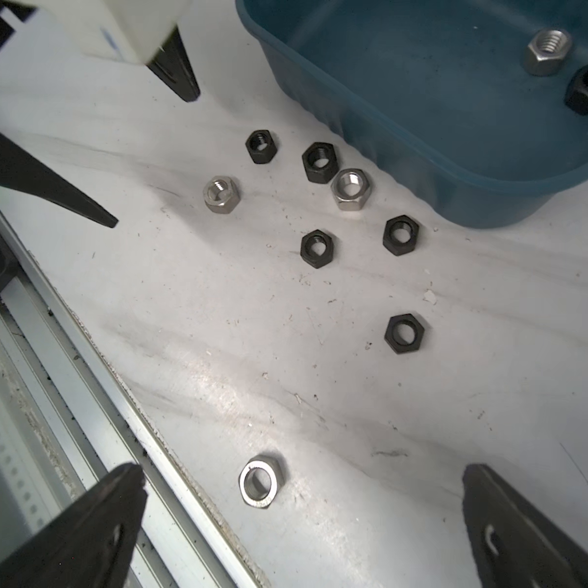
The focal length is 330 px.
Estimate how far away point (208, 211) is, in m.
0.261
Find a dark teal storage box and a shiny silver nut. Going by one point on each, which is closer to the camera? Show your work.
Dark teal storage box: at (408, 74), depth ≈ 24.5 cm
Shiny silver nut: at (549, 47), depth ≈ 21.9 cm
Depths: 21.9 < 24.5
Answer: shiny silver nut
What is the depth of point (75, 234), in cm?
28.6
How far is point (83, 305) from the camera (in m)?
0.267
